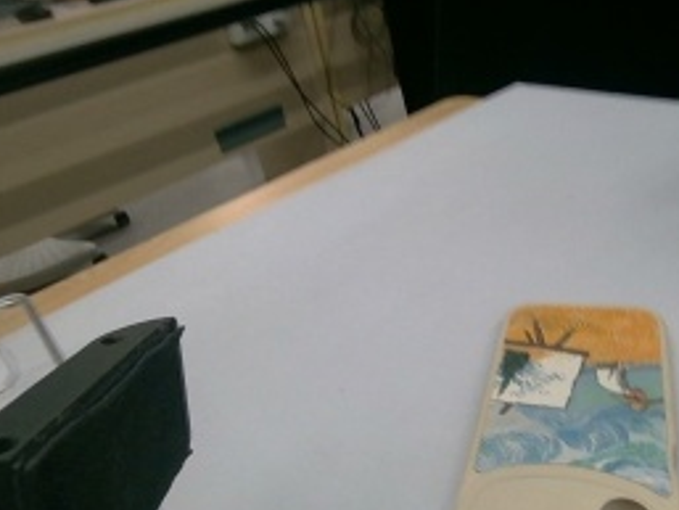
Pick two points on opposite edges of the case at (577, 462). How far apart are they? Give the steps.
Real size ~ 7.8 cm
Endpoints: (468, 462), (672, 462)
Size in pixels = 672 - 468 = 204 px
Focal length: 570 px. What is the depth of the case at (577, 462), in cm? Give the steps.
Distance = focal length * real size / size in pixels = 570 * 7.8 / 204 = 21.8 cm
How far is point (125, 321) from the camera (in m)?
0.394
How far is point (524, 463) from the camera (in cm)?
23.1
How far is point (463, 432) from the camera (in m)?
0.264
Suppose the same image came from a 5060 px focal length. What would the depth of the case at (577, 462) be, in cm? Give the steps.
Distance = focal length * real size / size in pixels = 5060 * 7.8 / 204 = 193.5 cm
